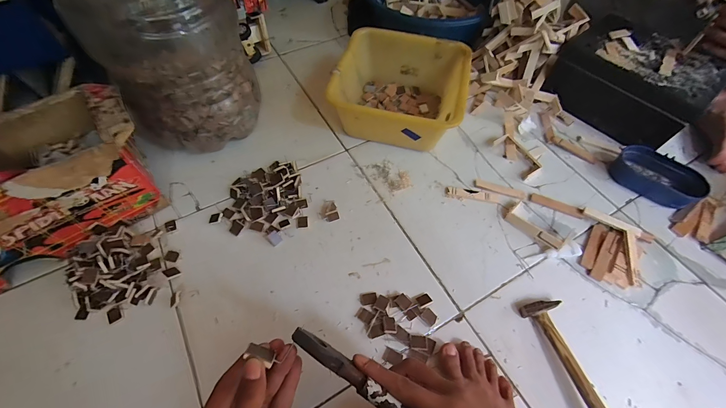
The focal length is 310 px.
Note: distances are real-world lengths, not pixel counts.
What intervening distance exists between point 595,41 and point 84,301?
1.085 meters

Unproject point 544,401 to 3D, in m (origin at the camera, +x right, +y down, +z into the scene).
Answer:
(0.261, 0.285, 0.448)

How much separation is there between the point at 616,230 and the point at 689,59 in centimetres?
44.1

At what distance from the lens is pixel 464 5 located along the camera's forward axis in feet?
2.679

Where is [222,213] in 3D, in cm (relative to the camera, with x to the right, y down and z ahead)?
(-26.1, 1.8, 57.6)

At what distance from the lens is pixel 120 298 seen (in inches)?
19.19

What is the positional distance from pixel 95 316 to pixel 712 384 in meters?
0.935

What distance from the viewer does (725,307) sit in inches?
20.40

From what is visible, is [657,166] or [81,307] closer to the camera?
[81,307]

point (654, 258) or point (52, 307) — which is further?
point (654, 258)

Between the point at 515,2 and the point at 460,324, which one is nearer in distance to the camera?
the point at 460,324

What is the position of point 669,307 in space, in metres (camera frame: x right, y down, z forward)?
(0.511, 0.173, 0.519)

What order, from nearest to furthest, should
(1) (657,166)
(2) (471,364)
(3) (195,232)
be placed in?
(2) (471,364) → (3) (195,232) → (1) (657,166)

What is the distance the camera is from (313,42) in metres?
0.877

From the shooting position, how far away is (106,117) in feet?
1.549

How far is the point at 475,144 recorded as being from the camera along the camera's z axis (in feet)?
2.290

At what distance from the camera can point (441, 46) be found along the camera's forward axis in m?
0.696

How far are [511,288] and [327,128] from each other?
0.497 meters

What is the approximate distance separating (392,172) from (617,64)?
50.6 cm

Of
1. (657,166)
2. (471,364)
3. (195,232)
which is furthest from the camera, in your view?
(657,166)

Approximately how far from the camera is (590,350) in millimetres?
488

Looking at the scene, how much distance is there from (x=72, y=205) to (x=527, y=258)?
756 millimetres

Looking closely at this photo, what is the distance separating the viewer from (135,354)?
0.458 metres
